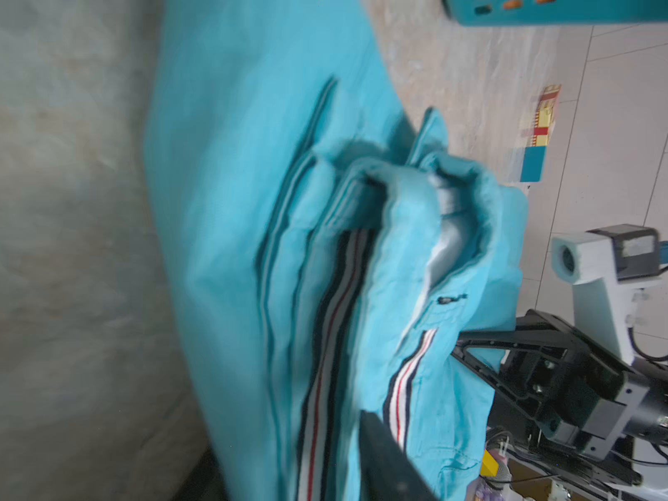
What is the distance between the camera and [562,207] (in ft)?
2.193

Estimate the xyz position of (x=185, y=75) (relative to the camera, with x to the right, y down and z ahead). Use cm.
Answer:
(-2.5, -2.8, 4.5)

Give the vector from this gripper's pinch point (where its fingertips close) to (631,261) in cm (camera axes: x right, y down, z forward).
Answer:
(20.0, -4.4, 10.4)

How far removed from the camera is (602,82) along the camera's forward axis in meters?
0.606

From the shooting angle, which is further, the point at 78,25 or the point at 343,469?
the point at 343,469

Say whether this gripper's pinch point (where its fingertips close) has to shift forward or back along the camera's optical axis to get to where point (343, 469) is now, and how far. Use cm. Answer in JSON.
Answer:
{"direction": "back", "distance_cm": 2.8}

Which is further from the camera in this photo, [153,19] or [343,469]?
[343,469]

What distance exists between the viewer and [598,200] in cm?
62.9

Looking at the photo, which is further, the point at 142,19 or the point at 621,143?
the point at 621,143

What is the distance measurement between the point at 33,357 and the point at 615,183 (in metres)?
0.844

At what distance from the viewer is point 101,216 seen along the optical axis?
0.154 feet

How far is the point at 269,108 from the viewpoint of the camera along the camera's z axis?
0.165 feet

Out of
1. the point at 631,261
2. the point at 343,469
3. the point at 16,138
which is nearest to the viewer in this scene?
the point at 16,138

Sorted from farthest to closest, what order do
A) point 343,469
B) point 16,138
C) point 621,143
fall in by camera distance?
point 621,143
point 343,469
point 16,138

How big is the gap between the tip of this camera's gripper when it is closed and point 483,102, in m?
0.251

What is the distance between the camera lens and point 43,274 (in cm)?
4.3

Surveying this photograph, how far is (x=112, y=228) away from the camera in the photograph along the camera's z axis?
4.8 centimetres

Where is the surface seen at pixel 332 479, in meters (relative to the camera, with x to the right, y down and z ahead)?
(-0.001, 0.051, 0.067)

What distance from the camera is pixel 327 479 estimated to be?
0.069 metres

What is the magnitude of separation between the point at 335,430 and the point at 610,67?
0.841 meters

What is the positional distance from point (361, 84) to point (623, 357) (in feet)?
0.809

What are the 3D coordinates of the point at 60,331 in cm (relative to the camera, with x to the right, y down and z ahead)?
(-5.0, 1.4, 4.7)

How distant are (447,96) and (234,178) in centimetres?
16.8

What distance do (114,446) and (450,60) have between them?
0.216 m

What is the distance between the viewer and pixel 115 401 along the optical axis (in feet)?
0.190

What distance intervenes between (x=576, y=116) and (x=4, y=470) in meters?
0.877

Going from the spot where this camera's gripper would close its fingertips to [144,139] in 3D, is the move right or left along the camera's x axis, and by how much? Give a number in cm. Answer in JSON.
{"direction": "left", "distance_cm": 2.6}
